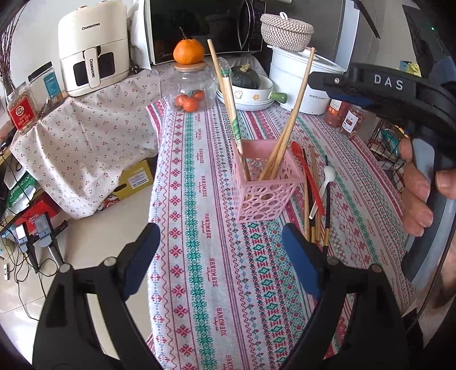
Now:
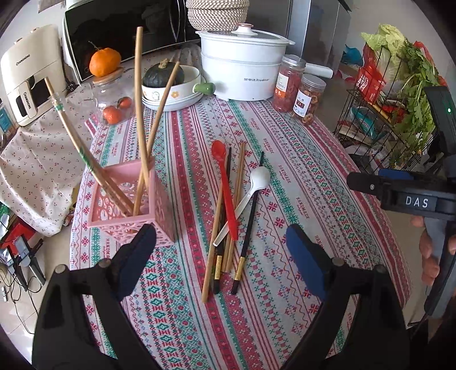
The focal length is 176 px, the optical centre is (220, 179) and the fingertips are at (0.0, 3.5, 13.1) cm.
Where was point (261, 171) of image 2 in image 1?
[330, 169]
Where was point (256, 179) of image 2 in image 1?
[328, 174]
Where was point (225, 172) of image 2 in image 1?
[305, 165]
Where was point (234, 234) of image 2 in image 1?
[322, 211]
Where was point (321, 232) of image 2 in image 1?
[369, 217]
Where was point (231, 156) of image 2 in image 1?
[305, 156]
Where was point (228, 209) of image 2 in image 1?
[314, 192]
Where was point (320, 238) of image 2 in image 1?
[370, 221]
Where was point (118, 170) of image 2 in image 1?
[252, 144]
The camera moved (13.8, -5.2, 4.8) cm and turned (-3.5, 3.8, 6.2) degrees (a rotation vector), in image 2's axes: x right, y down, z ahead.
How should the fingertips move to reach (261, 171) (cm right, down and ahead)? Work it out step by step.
Match in image 1: (330, 169)
Lens distortion: too large to triangulate
Depth by eye ≈ 27.5 cm
Right of the camera = (x − centre x) × depth ÷ focal length = (261 − 220) × 27.5 ÷ 176 = 6.4 cm
Down from the camera = (y − centre y) × depth ÷ focal length = (171 − 179) × 27.5 ÷ 176 = -1.2 cm
Offset = (right, down, depth) − fingertips = (6.4, -1.2, 27.5) − (0.0, 3.5, 13.1) = (6.4, -4.7, 14.4) cm
Would the fingertips close on that exact spot? no
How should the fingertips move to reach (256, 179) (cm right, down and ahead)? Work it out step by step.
Match in image 1: (328, 174)
Lens distortion: too large to triangulate
Depth by eye ≈ 26.6 cm
Right of the camera = (x − centre x) × depth ÷ focal length = (256 − 220) × 26.6 ÷ 176 = 5.4 cm
Down from the camera = (y − centre y) × depth ÷ focal length = (179 − 179) × 26.6 ÷ 176 = 0.0 cm
Offset = (right, down, depth) − fingertips = (5.4, 0.0, 26.6) − (0.0, 3.5, 13.1) = (5.4, -3.5, 13.5) cm
Would the fingertips close on that exact spot? no
